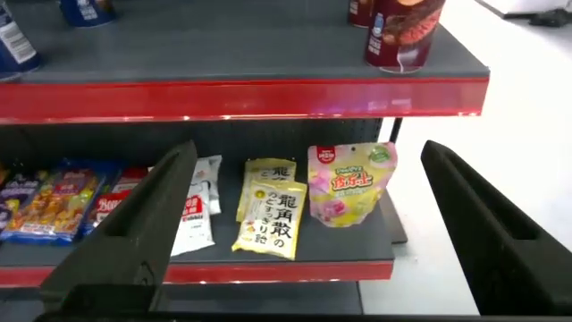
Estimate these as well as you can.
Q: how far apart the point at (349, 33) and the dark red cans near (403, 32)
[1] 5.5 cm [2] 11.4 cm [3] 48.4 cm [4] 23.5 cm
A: [2]
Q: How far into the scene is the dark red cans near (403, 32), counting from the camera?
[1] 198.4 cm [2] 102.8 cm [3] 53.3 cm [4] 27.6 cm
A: [4]
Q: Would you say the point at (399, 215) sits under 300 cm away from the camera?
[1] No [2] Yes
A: [2]
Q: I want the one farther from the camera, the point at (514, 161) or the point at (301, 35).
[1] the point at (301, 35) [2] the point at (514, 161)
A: [2]
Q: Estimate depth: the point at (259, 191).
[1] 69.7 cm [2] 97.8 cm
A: [1]
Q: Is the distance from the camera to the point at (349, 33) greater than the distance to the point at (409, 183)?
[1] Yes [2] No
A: [2]
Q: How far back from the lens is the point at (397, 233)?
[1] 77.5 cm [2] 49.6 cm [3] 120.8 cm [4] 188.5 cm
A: [3]
